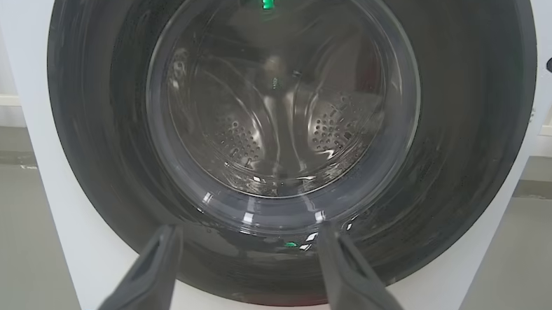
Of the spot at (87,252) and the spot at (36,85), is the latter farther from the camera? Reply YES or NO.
NO

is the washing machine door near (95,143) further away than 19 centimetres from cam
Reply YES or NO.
YES

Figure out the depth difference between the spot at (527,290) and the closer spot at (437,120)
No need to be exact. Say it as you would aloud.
Forty-five centimetres

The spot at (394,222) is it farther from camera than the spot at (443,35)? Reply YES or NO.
YES

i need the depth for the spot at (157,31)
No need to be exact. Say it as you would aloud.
Thirty-five centimetres

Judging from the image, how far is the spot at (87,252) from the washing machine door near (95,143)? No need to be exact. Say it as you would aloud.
Nineteen centimetres

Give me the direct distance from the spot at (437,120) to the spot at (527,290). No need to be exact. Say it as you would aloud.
Seventy-one centimetres

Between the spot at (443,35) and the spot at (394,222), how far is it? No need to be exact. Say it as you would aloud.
Twenty centimetres

